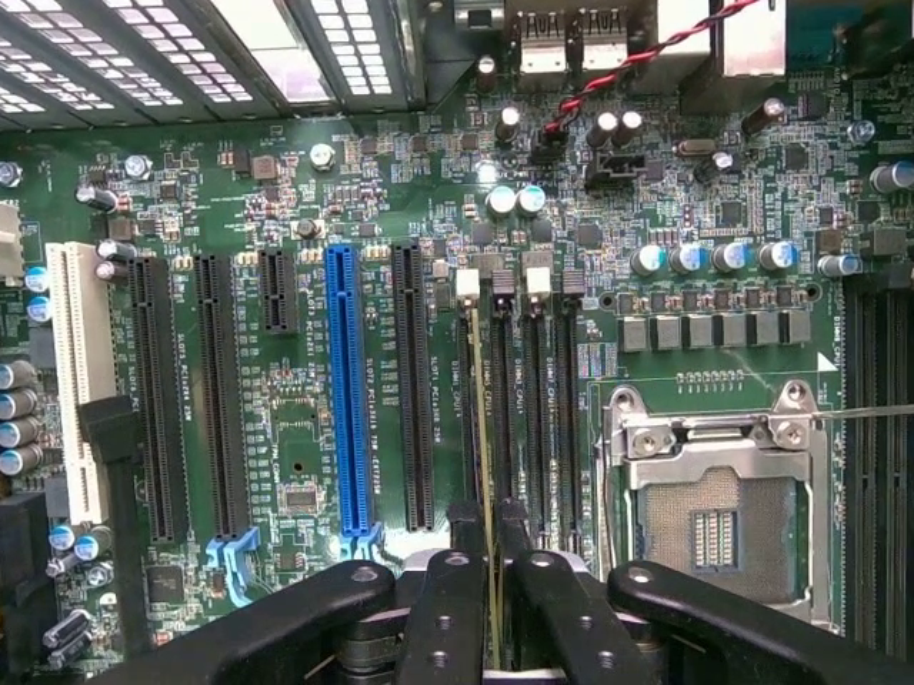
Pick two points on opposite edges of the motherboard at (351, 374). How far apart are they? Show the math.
True span ≈ 26.5 cm
Edge pixels: (34, 392), (842, 347)
Span in the image = sqrt((842 - 34)^2 + (392 - 347)^2) = 809 px
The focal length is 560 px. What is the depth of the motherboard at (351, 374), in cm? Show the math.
Depth = focal length * true span / span in the image = 560 * 26.5 / 809 = 18.3 cm
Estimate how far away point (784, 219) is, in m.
0.180
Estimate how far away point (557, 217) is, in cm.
17.9
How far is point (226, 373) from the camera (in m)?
0.179
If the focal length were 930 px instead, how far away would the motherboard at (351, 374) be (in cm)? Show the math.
Depth = focal length * true span / span in the image = 930 * 26.5 / 809 = 30.5 cm
